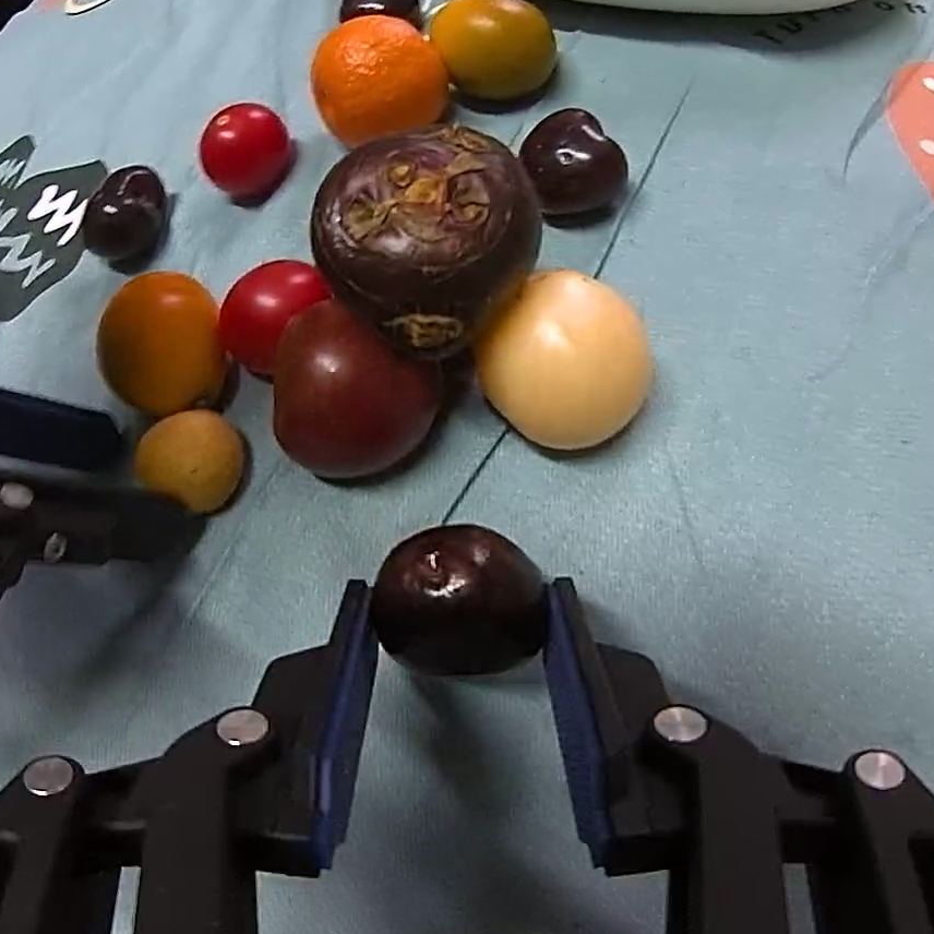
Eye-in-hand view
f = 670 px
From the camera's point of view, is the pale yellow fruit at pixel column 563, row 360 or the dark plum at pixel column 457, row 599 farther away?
The pale yellow fruit
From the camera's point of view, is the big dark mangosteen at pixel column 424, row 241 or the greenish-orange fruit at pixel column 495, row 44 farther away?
The greenish-orange fruit
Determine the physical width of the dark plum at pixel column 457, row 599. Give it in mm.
30 millimeters
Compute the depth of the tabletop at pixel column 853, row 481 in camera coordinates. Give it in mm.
137 millimeters
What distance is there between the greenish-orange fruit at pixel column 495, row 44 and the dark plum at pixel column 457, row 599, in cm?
16.7 centimeters
